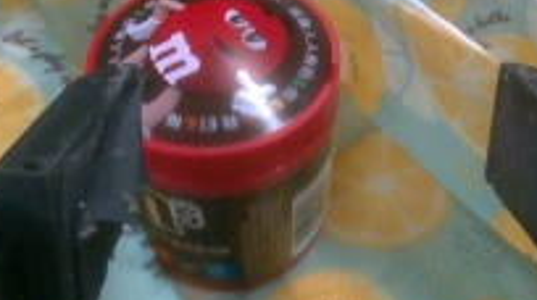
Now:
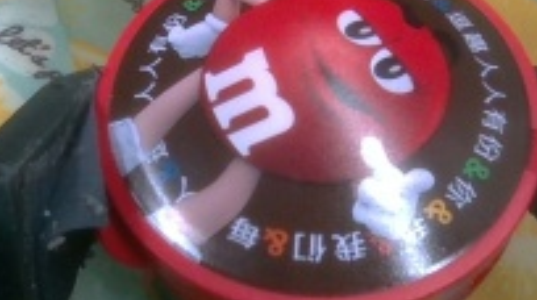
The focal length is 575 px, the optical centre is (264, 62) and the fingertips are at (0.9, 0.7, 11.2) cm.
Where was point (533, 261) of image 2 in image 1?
[384, 189]
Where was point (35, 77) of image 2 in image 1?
[32, 58]
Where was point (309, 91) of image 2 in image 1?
[208, 51]
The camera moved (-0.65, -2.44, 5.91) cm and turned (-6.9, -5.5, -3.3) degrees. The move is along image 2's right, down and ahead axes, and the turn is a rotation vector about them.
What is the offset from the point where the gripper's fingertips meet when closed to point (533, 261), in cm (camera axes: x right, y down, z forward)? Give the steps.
Match in image 1: (384, 189)
Lens distortion: small
Without the rotation = (384, 189) rotated by (6.9, 5.5, 3.3) degrees = (434, 128)
Disparity in y = 128 - 261 = -133 px
Pixels from centre = 128 - 62 = 66 px
Depth = (focal length × move down - pixels from centre × move ahead) / disparity = (575 × (-2.44) - 66 × 5.91) / (-133) = (-1403 - 390.06) / (-133) = -1793.06 / (-133) = 13.5 cm
Right of the camera = (x - centre x) × depth / focal length = (533 - 264) × 13.5 / 575 = 6.3 cm
Down from the camera = (y - centre y) × depth / focal length = (261 - 62) × 13.5 / 575 = 4.7 cm
From the fingertips = (right, down, depth) - fingertips = (6.3, 4.7, 13.5) - (0.9, 0.7, 11.2) = (5.4, 4.0, 2.3) cm
Between the fingers? no
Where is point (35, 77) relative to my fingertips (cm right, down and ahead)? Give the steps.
Match in image 1: (32, 58)
Lens distortion: small
Without the rotation = (32, 58) rotated by (6.9, 5.5, 3.3) degrees = (95, -22)
Disparity in y = -22 - 77 = -99 px
Pixels from centre = -22 - 62 = -84 px
Depth = (focal length × move down - pixels from centre × move ahead) / disparity = (575 × (-2.44) - (-84) × 5.91) / (-99) = (-1403 - (-496.44)) / (-99) = -906.56 / (-99) = 9.2 cm
Right of the camera = (x - centre x) × depth / focal length = (35 - 264) × 9.2 / 575 = -3.7 cm
Down from the camera = (y - centre y) × depth / focal length = (77 - 62) × 9.2 / 575 = 0.2 cm
From the fingertips = (right, down, depth) - fingertips = (-3.7, 0.2, 9.2) - (0.9, 0.7, 11.2) = (-4.6, -0.5, -2.0) cm
Between the fingers? maybe
